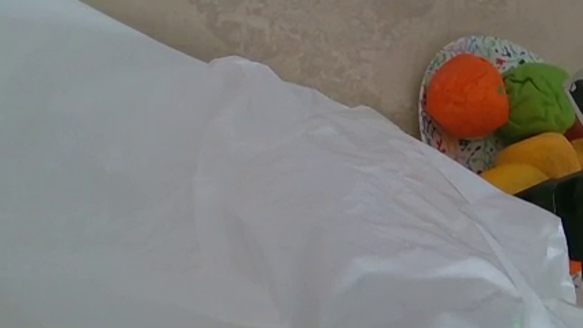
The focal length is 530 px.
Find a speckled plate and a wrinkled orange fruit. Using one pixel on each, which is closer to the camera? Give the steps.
Speckled plate: at (476, 153), depth ≈ 46.5 cm
Wrinkled orange fruit: at (467, 101), depth ≈ 41.5 cm
Comparison: 41.5 < 46.5
Answer: wrinkled orange fruit
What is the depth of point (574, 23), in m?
0.645
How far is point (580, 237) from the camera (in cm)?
29.5
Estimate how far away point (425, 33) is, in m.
0.506
